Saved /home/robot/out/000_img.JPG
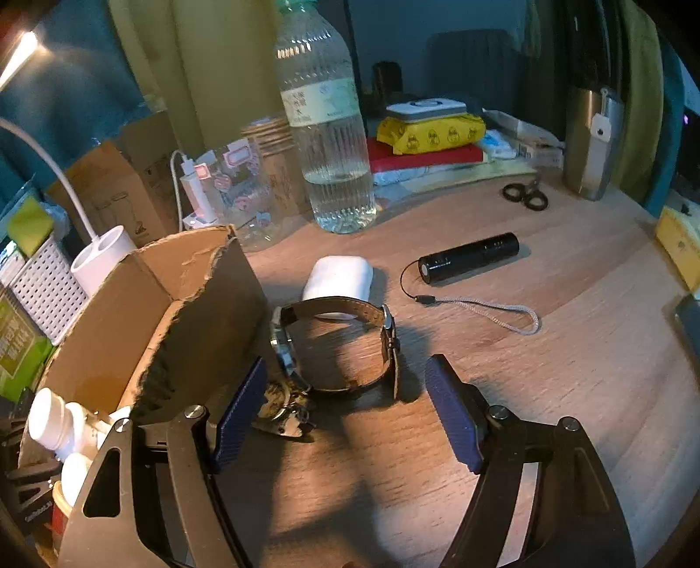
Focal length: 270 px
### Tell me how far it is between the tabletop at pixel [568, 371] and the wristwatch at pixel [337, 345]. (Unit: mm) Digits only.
151

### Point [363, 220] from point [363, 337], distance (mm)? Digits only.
124

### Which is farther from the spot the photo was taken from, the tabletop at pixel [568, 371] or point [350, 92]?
point [350, 92]

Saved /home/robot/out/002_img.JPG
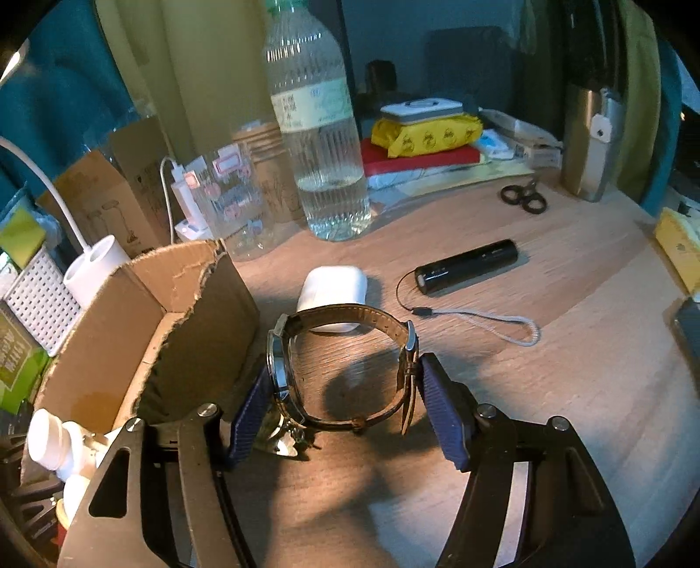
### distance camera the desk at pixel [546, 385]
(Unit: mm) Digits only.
119

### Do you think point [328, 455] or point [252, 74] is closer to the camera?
point [328, 455]

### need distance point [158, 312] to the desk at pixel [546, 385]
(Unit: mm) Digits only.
304

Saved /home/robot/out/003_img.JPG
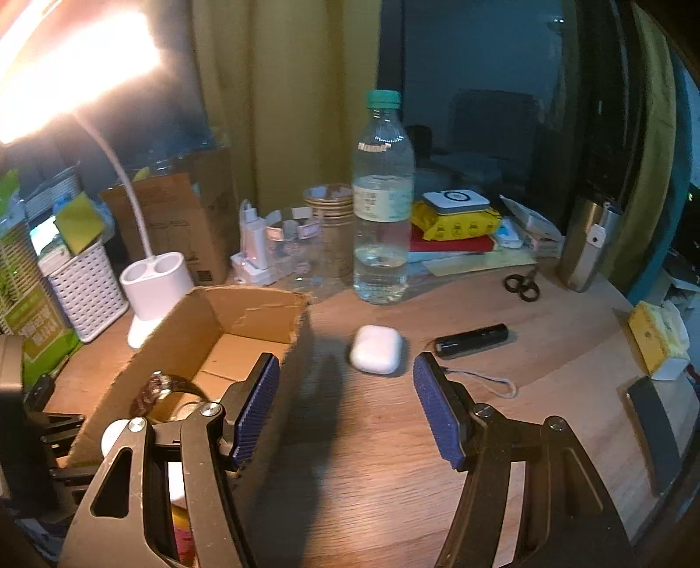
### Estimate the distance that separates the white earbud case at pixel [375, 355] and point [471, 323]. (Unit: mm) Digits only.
132

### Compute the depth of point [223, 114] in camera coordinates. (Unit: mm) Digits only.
301

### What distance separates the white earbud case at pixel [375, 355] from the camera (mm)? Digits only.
234

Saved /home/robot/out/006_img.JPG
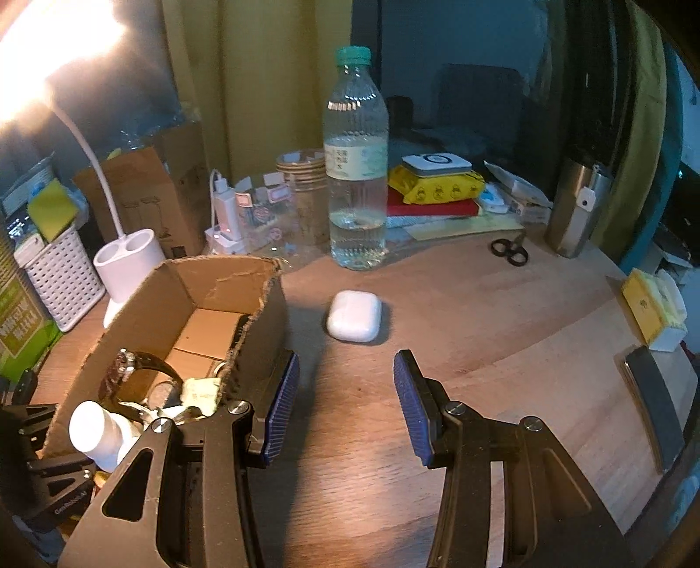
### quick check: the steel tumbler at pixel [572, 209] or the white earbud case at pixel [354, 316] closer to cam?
white earbud case

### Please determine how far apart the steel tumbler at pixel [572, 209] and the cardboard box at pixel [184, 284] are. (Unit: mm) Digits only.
489

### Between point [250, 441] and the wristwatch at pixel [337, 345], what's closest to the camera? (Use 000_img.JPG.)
point [250, 441]

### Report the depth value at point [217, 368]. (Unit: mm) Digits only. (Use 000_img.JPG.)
132

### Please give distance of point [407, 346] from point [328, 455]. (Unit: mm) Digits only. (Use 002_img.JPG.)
72

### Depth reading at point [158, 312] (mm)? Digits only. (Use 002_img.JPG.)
202

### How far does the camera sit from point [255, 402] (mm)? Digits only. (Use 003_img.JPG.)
83

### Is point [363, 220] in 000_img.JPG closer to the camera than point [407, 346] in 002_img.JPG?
no

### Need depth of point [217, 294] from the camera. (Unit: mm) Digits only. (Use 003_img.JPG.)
242

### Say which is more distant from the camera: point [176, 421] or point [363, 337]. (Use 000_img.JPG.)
point [363, 337]

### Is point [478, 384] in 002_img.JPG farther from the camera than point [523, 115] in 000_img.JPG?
no

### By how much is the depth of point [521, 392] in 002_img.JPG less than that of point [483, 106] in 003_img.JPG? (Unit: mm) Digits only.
326

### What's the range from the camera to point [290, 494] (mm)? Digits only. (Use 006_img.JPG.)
133

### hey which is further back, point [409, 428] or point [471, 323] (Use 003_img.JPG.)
point [471, 323]

